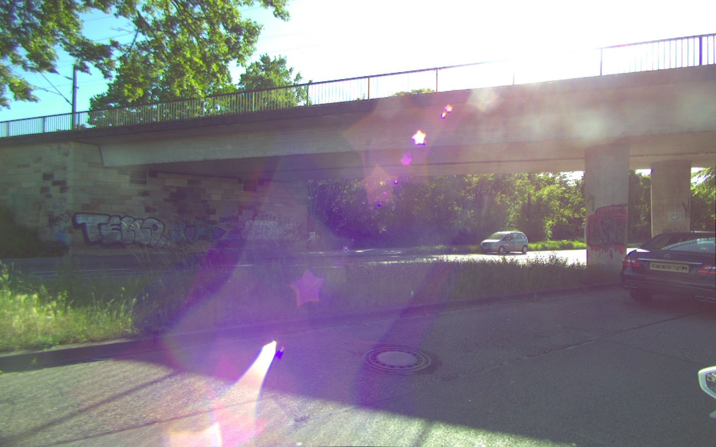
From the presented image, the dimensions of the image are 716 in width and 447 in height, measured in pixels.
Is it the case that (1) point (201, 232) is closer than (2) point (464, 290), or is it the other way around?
(2) point (464, 290)

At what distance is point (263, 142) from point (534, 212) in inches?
1483

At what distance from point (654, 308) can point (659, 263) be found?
1567 millimetres

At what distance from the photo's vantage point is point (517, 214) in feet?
150

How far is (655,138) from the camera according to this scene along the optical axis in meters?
12.7

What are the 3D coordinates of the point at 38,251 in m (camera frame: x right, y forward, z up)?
(-15.78, 17.99, -1.19)

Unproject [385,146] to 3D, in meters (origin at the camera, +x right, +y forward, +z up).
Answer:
(1.00, 14.63, 3.06)

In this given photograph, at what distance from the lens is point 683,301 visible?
5719 millimetres

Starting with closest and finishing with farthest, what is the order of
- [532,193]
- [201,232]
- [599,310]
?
[599,310], [201,232], [532,193]

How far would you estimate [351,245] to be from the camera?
28.5 m

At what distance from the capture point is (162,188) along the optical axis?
67.4 feet

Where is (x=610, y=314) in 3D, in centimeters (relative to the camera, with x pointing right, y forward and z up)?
(430, 632, -147)

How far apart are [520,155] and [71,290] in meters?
15.9

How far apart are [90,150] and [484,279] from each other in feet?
67.0

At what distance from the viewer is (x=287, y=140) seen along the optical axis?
51.9 feet

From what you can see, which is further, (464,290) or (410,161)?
(410,161)

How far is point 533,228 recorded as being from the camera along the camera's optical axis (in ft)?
144

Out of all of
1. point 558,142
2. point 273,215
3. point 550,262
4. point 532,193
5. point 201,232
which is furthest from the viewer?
point 532,193

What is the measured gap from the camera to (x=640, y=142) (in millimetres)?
13345

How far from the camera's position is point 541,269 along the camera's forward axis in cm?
915

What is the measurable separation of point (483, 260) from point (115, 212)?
61.9ft

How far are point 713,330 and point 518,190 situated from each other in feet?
123
